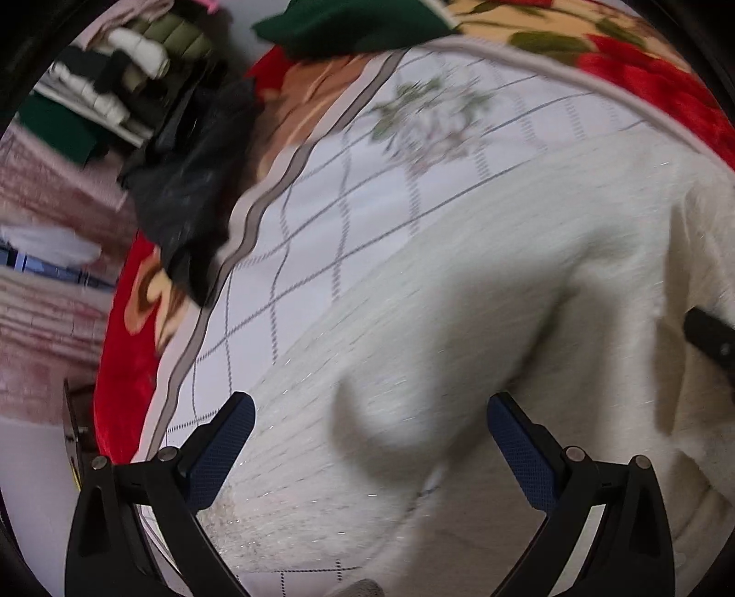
- What's the depth of the surface at [384, 526] in this frame (inches)?
- 4.9 inches
- How far is the large cream knitted sweater located at [481, 322] from me, looking through this camera (inches)?
- 5.5 inches
- Where in the image can you see the white quilted mat?
- [322, 220]
- Find the depth of the surface at [580, 440]. [inches]
- 4.2 inches
- How far away does the black bag sit from the point where this was shot (inches)?
- 8.3 inches
